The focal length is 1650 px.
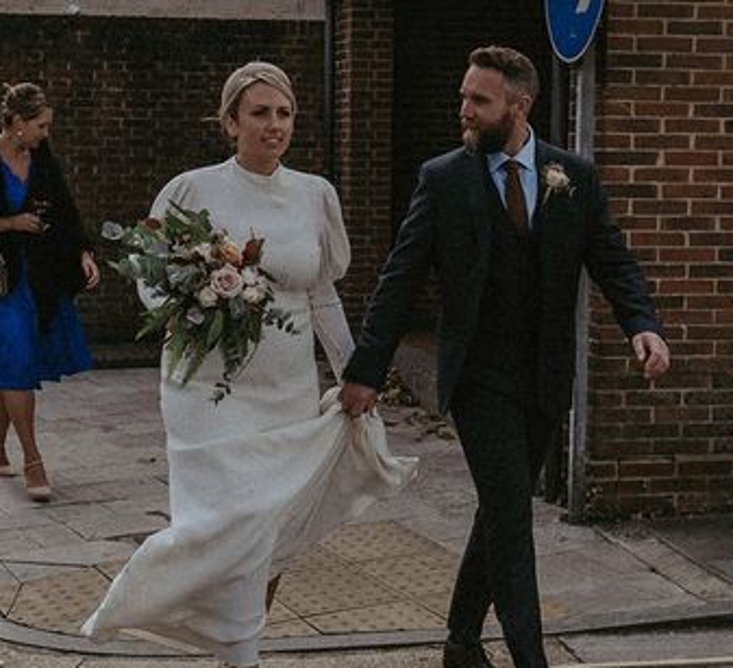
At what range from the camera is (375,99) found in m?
12.8

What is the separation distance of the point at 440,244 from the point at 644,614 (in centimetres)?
185

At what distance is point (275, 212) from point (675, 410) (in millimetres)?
3250

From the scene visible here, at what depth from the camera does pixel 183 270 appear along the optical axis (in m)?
4.74

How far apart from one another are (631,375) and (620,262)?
2.49 meters

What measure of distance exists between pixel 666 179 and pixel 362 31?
5.62 metres

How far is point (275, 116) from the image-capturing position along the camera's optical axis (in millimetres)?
4766

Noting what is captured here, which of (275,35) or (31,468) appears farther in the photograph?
(275,35)

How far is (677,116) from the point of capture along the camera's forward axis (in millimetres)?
7507

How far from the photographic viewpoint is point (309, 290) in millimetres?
5000

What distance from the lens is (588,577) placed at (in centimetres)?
657

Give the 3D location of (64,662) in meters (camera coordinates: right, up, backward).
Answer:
(-1.02, -1.10, -5.57)

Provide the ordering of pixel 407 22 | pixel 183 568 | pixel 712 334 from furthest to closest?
pixel 407 22 → pixel 712 334 → pixel 183 568

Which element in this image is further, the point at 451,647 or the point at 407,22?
the point at 407,22

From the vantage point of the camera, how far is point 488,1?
13.4 m

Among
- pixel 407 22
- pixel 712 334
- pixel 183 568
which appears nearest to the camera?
pixel 183 568

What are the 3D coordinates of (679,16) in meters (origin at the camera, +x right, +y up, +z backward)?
(1.42, 1.44, -7.45)

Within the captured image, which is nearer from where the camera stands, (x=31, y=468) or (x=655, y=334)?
(x=655, y=334)

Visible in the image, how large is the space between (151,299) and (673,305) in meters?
3.40

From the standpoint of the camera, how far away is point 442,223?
195 inches

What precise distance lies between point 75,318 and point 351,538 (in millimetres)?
1991

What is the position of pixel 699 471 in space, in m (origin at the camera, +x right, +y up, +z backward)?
(1.53, -0.63, -7.62)

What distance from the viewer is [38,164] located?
8216 mm
